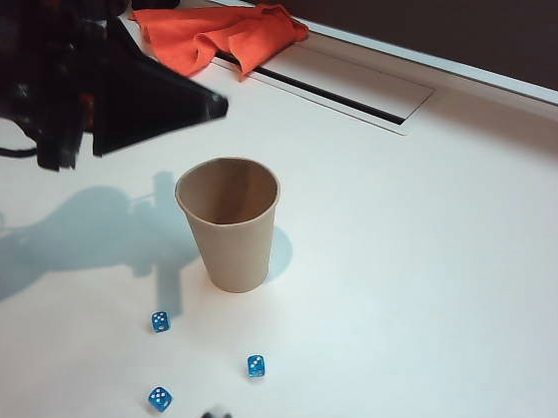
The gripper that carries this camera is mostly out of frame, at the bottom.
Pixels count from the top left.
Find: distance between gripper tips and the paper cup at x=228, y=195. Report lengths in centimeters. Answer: approx. 28.6 cm
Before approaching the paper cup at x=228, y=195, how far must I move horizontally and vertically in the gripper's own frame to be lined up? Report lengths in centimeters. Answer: left by 2.2 cm and down by 8.3 cm
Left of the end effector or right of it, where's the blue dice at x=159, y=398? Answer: left
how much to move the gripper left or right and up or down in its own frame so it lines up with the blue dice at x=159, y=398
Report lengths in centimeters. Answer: left by 6.2 cm and down by 17.4 cm
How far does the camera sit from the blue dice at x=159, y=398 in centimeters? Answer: approx. 31.0 cm
